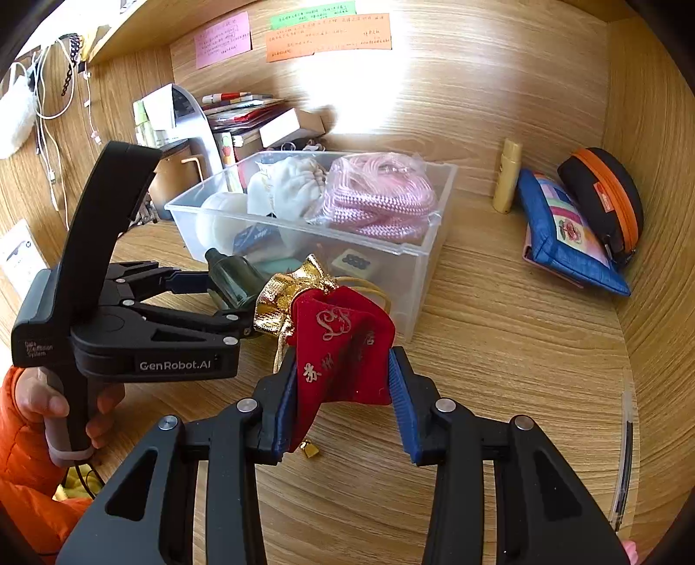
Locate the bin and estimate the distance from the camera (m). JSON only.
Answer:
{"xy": [439, 226], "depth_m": 0.153}

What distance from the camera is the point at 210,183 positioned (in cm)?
26.7

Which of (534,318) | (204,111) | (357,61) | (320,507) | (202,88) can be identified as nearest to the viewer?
(320,507)

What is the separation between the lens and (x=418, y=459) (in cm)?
6.3

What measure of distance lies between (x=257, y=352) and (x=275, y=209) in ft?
0.40

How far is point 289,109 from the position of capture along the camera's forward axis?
1.219 feet

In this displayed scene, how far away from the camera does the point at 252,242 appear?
19.4cm

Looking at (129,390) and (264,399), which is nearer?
(264,399)

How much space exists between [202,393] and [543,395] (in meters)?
0.24

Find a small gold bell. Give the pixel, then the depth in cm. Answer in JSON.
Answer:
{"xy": [311, 450], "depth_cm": 13.2}

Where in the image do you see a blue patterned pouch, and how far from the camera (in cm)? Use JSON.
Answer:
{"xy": [565, 235], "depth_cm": 17.6}

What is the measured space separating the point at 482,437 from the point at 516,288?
0.20 m

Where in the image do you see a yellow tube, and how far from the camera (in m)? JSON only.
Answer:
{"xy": [508, 174], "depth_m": 0.270}

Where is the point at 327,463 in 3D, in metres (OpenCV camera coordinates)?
(-0.008, 0.097, 0.127)

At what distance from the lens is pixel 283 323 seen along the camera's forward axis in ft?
0.41

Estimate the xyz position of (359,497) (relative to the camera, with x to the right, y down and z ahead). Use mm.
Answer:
(9, 111, 112)

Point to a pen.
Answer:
[623,456]

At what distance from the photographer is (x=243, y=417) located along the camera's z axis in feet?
0.23

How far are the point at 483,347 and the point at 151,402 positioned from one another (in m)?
0.25

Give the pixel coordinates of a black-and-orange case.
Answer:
[604,200]

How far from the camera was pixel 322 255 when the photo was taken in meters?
0.17

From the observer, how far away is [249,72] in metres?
0.34
